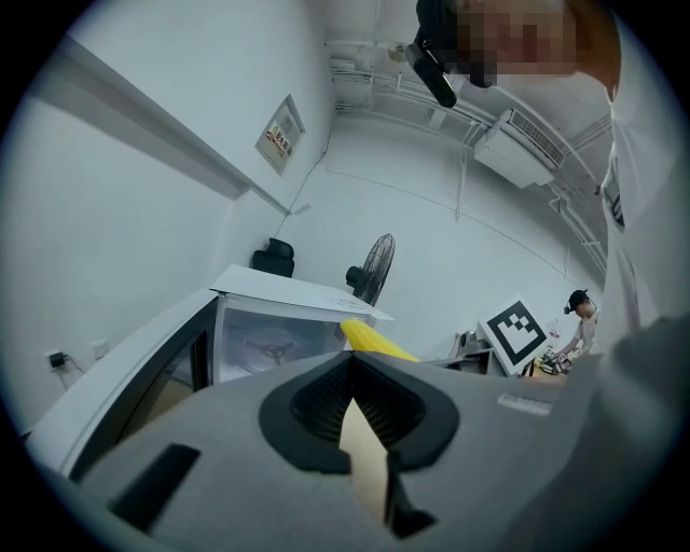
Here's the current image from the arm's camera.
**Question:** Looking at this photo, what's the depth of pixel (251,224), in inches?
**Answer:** about 47.5 inches

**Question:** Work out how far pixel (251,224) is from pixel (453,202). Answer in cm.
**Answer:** about 210.9 centimeters

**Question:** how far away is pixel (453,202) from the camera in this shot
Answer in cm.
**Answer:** about 162.1 centimeters

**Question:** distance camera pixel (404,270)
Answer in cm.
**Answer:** about 166.6 centimeters

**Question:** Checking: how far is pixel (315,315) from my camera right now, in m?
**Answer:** about 0.338 meters

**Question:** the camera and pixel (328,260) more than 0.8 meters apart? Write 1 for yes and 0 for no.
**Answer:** 1

